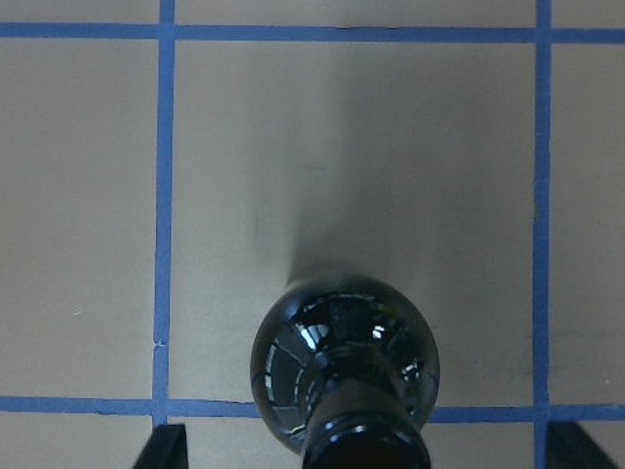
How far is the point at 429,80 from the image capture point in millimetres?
370

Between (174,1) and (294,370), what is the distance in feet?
0.876

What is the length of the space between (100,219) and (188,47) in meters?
0.123

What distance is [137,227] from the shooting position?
374 millimetres

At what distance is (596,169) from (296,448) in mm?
271

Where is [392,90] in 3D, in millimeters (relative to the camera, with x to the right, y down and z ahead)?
(51, -92, 371)

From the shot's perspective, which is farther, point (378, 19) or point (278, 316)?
point (378, 19)

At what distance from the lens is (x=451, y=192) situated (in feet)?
1.218

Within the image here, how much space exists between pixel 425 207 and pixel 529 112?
9.0cm

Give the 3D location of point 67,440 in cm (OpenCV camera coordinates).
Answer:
(-15.5, 13.1, 37.6)

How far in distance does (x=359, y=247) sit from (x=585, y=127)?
16.3cm

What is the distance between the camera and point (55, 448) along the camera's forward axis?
377 millimetres

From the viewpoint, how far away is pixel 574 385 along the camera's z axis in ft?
1.222

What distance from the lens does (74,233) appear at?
14.75 inches

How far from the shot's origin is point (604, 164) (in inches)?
14.56

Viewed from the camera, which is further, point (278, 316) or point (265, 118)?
point (265, 118)

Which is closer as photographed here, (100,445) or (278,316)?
(278,316)

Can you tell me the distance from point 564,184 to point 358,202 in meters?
0.132

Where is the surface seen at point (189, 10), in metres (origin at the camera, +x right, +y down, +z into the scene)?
(-0.078, -0.143, 0.371)

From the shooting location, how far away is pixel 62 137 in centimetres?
37.4

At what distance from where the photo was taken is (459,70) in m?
0.370
